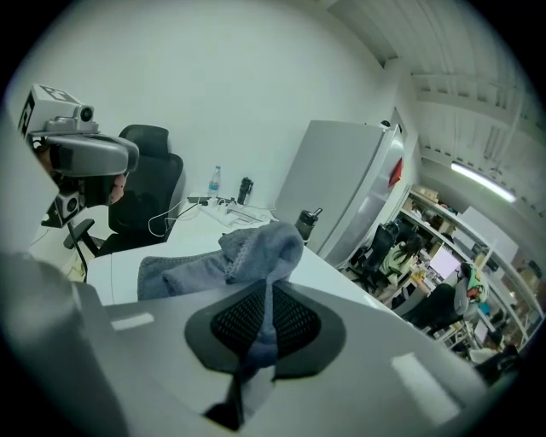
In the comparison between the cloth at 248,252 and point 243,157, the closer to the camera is the cloth at 248,252.
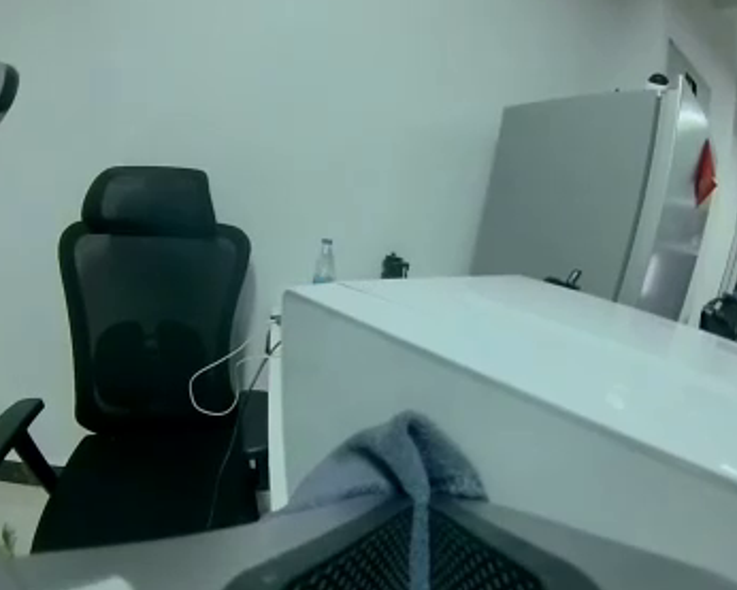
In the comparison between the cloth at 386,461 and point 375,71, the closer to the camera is the cloth at 386,461.
